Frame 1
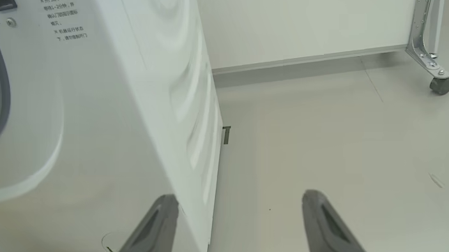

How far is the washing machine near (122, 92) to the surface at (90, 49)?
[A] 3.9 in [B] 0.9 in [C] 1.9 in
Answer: C
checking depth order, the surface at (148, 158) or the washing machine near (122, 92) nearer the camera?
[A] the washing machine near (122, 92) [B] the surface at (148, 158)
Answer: A
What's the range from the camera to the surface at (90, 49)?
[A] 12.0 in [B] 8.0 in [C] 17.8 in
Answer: A
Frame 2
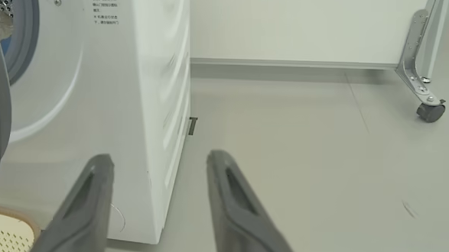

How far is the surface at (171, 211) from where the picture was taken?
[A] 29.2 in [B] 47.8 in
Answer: A
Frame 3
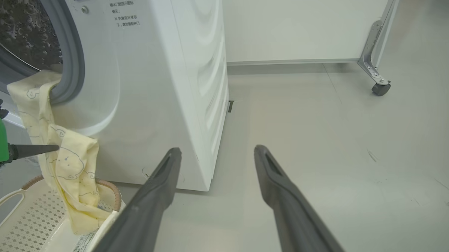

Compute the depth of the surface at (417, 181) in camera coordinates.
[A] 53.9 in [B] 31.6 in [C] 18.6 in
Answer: C
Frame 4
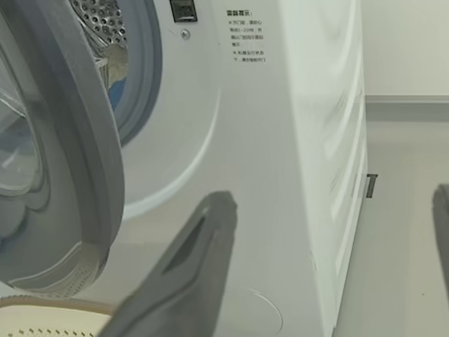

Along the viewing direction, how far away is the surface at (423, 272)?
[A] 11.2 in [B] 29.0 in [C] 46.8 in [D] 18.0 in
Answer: B
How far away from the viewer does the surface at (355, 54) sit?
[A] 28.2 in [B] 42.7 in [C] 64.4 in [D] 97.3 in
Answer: A
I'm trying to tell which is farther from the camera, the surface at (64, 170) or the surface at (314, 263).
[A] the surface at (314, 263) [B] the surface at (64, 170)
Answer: A
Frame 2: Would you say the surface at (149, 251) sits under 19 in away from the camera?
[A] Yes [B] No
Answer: B
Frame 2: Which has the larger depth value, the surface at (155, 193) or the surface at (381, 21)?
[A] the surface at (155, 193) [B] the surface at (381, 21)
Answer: B
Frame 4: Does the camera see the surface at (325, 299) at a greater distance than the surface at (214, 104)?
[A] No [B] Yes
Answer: B
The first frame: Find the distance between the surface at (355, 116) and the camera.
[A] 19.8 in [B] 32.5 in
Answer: B
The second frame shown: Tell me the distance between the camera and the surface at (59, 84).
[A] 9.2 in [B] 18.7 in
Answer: B
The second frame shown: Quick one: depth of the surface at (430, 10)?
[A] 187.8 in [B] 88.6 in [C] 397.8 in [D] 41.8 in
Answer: D
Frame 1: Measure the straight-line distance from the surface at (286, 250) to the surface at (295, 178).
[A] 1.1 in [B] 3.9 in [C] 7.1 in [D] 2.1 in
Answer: C
